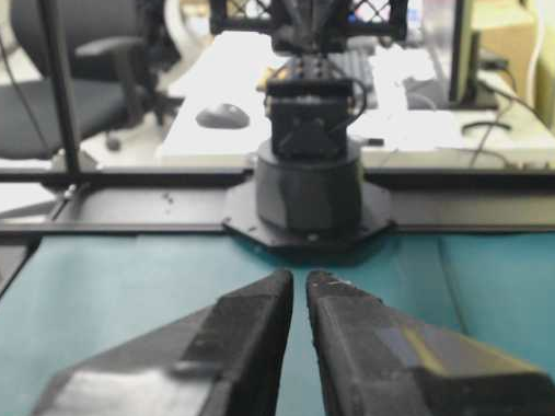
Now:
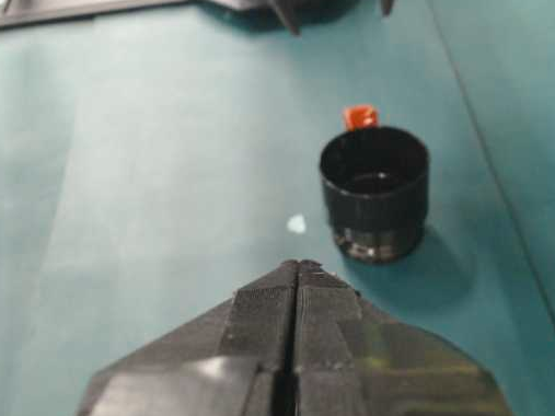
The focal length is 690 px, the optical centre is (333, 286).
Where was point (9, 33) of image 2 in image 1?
[56, 238]
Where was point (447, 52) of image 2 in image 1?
[455, 307]
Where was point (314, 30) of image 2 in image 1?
[335, 272]
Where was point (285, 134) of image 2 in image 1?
[298, 363]
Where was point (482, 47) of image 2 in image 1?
[487, 307]
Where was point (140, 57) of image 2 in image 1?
[173, 274]
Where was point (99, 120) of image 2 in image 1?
[125, 327]
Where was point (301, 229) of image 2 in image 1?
out of view
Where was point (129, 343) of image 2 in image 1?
out of view
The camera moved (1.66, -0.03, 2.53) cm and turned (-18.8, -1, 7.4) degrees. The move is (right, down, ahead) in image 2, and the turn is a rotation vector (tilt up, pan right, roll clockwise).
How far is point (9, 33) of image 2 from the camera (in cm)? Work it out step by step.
Same point in image 1: (56, 238)
Lens distortion: too large to triangulate
Depth by eye ≈ 76.8 cm
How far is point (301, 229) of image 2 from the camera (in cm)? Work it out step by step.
Same point in image 1: out of view, so can't triangulate
Depth by eye ≈ 50.3 cm
